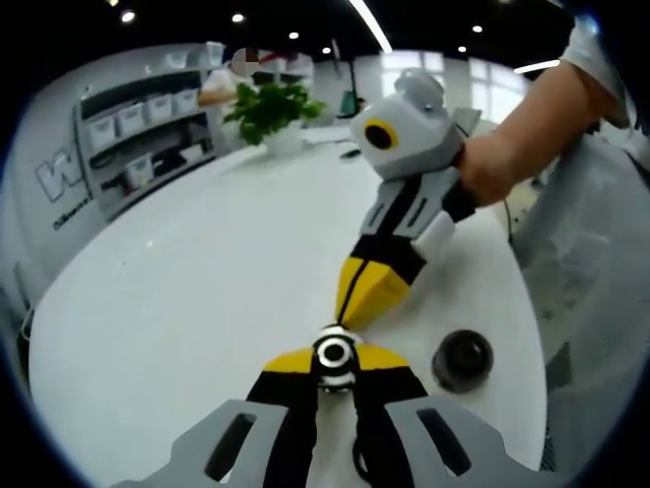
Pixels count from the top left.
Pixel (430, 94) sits 102 mm from the camera.
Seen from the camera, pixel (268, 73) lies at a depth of 2350 mm.
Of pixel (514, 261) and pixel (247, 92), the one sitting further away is pixel (247, 92).
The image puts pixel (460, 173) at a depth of 123 mm.
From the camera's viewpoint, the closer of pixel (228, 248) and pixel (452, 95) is pixel (228, 248).
